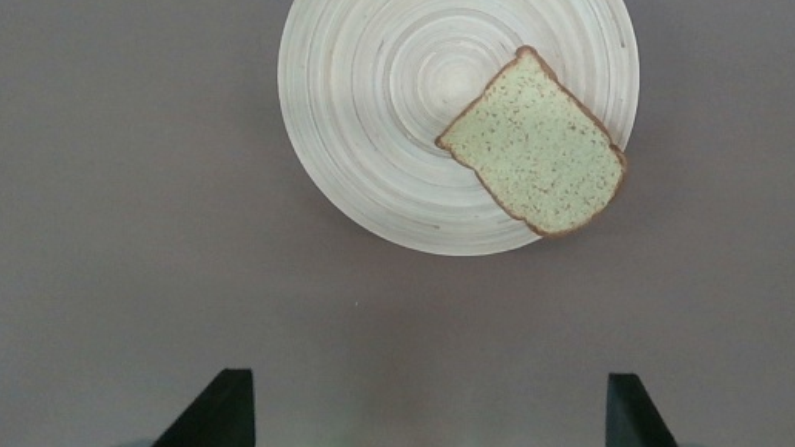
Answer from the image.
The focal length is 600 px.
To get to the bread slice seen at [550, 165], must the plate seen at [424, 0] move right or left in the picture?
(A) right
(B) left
A
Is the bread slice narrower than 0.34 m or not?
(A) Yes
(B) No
A
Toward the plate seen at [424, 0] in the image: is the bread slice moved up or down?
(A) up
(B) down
A
